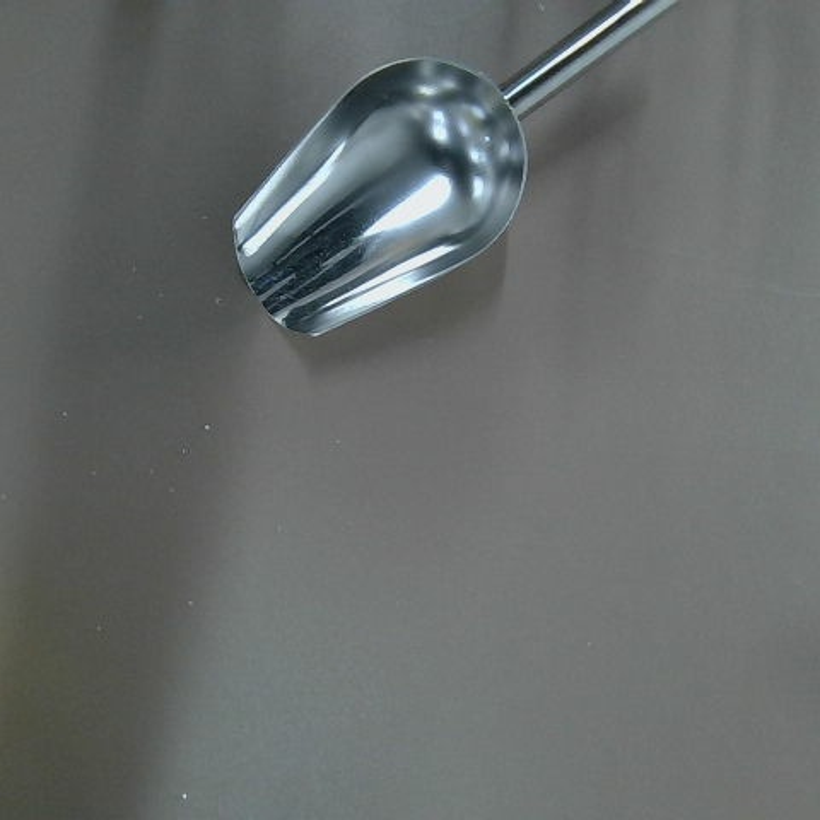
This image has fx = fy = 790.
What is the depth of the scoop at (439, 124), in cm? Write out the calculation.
Real size ≈ 9.0 cm
Edges: (381, 67), (519, 204)
Apparent size = √((519 - 381)² + (204 - 67)²) = 194 px
Depth = focal length × real size / apparent size = 790 × 9.0 / 194 = 36.6 cm
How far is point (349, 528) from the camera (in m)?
0.394
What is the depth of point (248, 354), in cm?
39.6
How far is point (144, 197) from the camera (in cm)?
39.7
